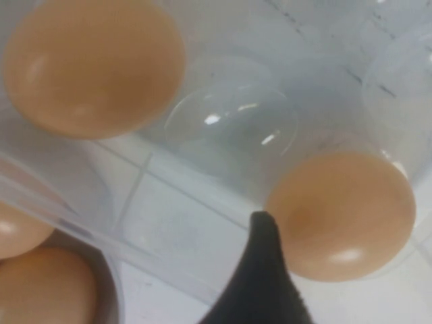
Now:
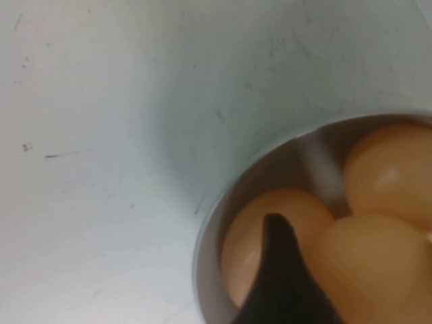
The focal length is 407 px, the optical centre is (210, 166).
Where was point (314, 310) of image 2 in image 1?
on the gripper
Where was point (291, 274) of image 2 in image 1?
on the gripper
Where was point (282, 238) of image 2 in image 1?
on the gripper
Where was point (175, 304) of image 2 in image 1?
out of view
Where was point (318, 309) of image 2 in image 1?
on the gripper
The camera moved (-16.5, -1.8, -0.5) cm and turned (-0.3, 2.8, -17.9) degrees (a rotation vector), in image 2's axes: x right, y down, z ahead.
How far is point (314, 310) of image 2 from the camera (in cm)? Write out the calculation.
In image 1: it moves with the camera, so can't triangulate
Estimated depth ~ 6.7 cm
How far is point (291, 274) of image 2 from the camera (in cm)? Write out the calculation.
In image 1: it moves with the camera, so can't triangulate
Estimated depth ~ 8.1 cm
